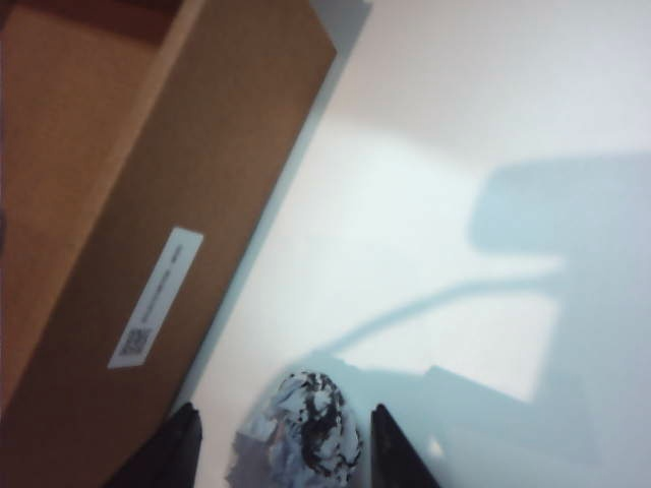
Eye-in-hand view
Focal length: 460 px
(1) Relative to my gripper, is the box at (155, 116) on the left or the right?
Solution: left
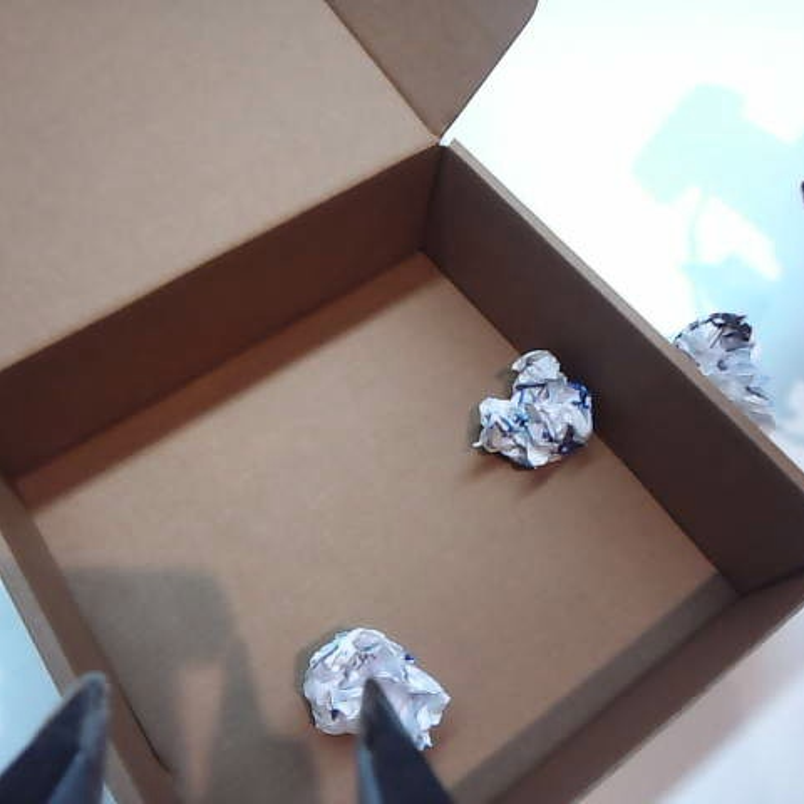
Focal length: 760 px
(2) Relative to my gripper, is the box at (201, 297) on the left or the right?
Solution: left
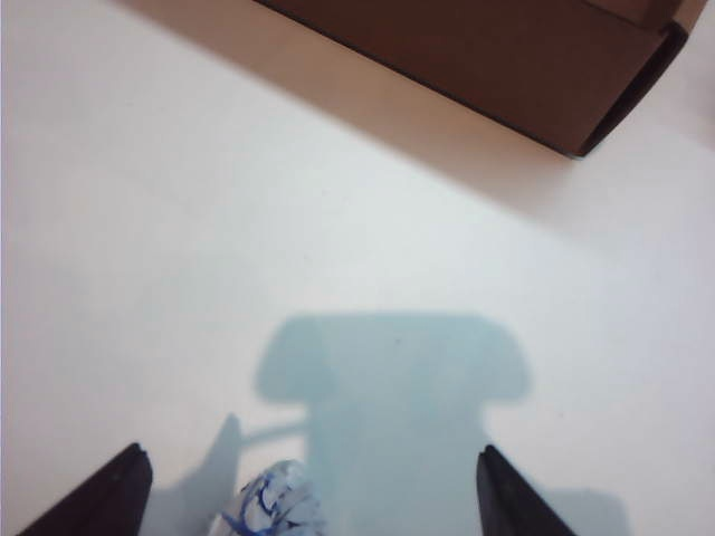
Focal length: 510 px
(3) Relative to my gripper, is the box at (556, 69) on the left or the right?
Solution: right
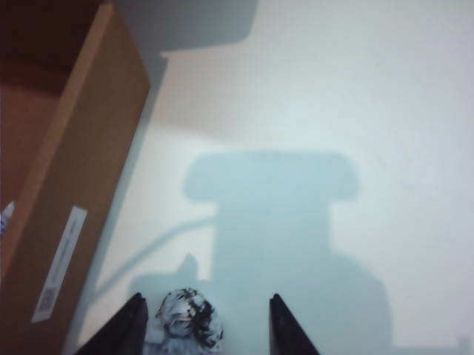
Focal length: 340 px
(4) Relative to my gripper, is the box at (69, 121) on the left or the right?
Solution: left
